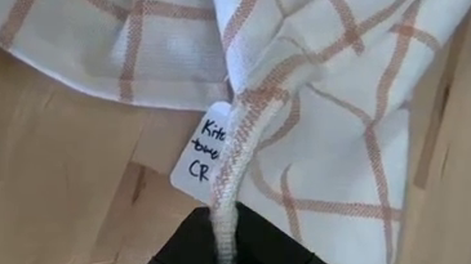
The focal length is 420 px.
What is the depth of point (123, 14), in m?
0.20
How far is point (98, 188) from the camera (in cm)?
19.4
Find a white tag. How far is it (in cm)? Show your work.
Location: (196, 168)
Edge pixels: (188, 193), (210, 107)
Size in the image = √((210 − 188)² + (193 − 107)²) = 89 px
Physical size ≈ 4.5 cm
Distance from the camera = focal length × physical size ÷ size in the image = 420 × 4.5 ÷ 89 = 21.2 cm
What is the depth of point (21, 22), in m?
0.19
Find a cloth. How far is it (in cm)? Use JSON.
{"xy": [285, 13], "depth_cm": 20.3}
